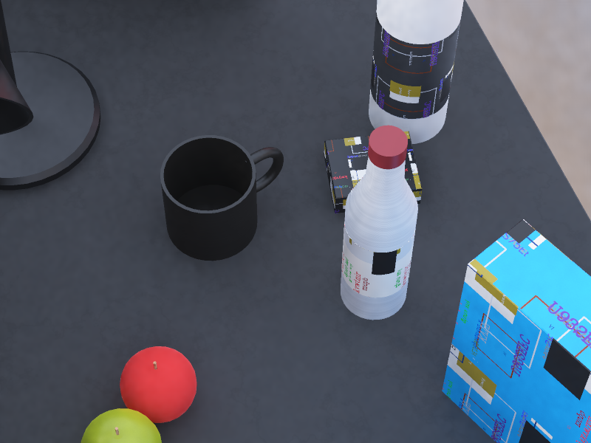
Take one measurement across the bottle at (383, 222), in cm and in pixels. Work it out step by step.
True span ≈ 5.8 cm
Opposite edges: (345, 218), (415, 226)
Apparent span = √((415 - 345)² + (226 - 218)²) = 70 px
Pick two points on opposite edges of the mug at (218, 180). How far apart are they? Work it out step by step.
True span ≈ 11.3 cm
Opposite edges: (202, 259), (227, 138)
Apparent span = √((227 - 202)² + (259 - 138)²) = 124 px
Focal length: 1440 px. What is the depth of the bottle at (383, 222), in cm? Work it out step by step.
Depth = focal length · true span / apparent span = 1440 · 5.8 / 70 = 119.3 cm
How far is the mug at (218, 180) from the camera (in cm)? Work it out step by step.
Depth = focal length · true span / apparent span = 1440 · 11.3 / 124 = 131.2 cm
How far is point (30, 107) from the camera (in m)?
1.39
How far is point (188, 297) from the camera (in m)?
1.30
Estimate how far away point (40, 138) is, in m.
1.37
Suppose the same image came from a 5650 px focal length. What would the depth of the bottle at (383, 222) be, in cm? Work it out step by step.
Depth = focal length · true span / apparent span = 5650 · 5.8 / 70 = 468.1 cm
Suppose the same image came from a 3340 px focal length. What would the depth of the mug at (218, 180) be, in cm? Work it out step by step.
Depth = focal length · true span / apparent span = 3340 · 11.3 / 124 = 304.4 cm
